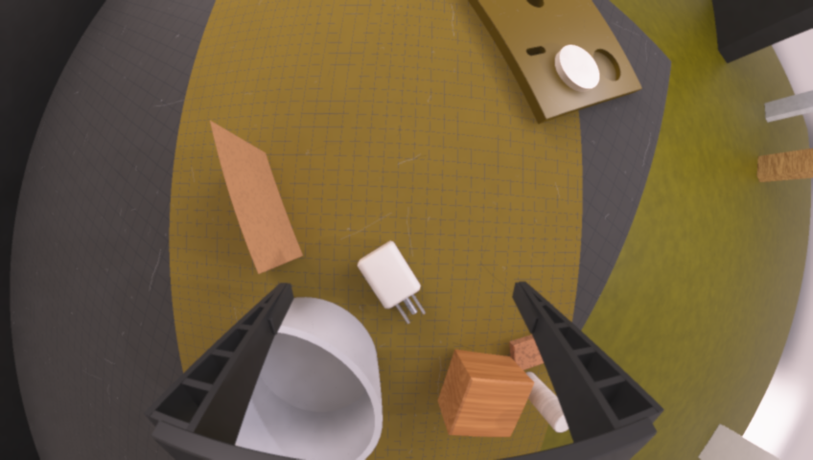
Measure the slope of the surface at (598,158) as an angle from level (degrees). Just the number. 0
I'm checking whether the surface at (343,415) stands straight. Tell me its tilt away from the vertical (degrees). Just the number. 4
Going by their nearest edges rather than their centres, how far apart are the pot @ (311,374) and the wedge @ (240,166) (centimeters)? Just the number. 2.5
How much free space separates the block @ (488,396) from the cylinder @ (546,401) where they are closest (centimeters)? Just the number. 1.7
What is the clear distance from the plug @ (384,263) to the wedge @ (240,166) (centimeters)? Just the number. 4.4
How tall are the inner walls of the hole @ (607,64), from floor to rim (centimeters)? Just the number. 0.8
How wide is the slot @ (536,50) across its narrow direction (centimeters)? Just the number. 0.8
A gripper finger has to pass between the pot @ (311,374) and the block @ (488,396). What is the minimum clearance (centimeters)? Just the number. 5.3
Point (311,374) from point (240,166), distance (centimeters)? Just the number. 16.5
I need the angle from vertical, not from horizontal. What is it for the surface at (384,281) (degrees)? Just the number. 90
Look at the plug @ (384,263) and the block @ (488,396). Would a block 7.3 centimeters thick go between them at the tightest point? Nope.
